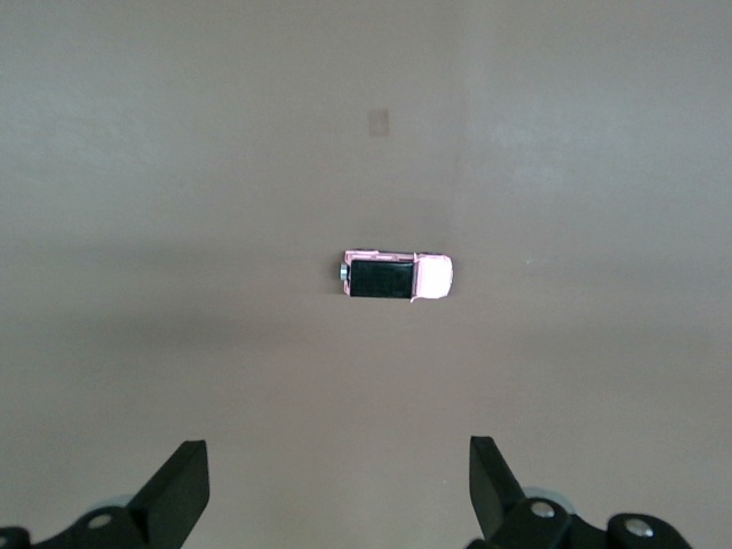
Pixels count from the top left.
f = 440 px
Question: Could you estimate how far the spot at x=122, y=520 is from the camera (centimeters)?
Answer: Roughly 10.4 centimeters.

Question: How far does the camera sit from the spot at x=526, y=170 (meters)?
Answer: 0.521 meters.

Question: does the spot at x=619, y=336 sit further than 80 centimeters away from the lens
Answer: no

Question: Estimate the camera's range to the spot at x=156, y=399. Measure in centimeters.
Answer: I'd say 56.1 centimeters.

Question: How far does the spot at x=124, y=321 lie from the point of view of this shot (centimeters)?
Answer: The spot at x=124, y=321 sits about 53.8 centimeters away.

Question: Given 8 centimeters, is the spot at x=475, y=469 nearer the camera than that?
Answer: no

